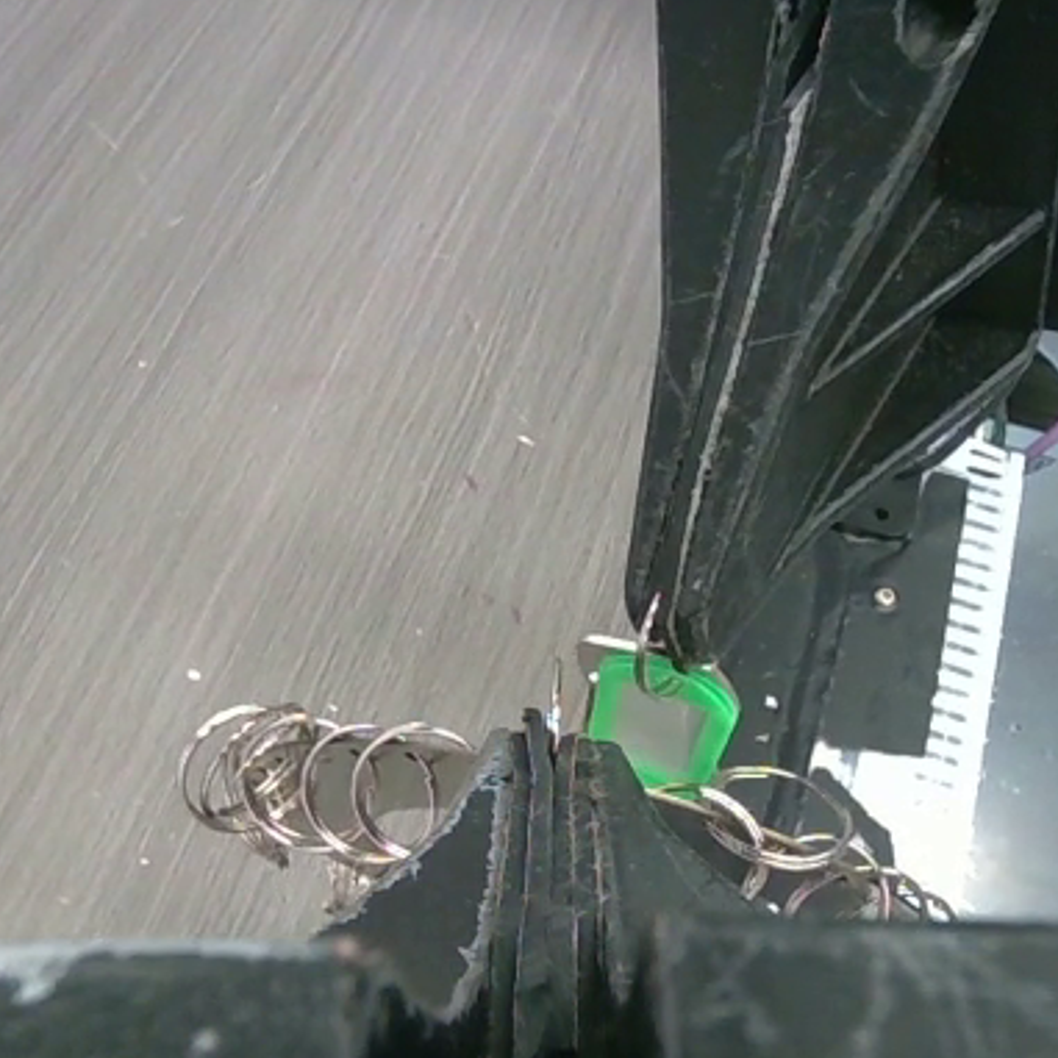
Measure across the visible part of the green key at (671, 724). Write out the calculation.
True size ≈ 2.0 cm
Opposite edges: (589, 699), (727, 742)
Apparent size = √((727 - 589)² + (742 - 699)²) = 145 px
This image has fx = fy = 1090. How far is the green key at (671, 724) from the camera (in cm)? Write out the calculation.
Distance from the camera = focal length · true size / apparent size = 1090 · 2.0 / 145 = 15.0 cm
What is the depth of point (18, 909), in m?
0.41
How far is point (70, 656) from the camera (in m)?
0.46
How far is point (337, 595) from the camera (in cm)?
47.8
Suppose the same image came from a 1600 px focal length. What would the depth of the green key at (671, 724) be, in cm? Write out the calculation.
Distance from the camera = focal length · true size / apparent size = 1600 · 2.0 / 145 = 22.1 cm
